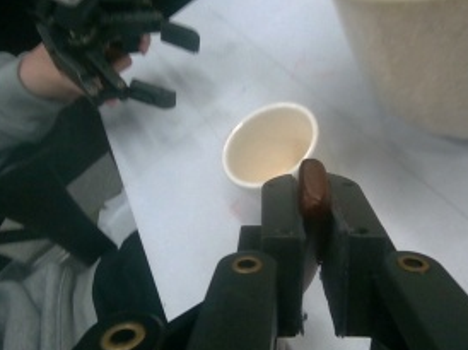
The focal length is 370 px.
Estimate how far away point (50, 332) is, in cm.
35.5
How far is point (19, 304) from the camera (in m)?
0.370
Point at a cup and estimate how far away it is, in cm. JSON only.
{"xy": [270, 142], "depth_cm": 25.6}
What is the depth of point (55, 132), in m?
0.466
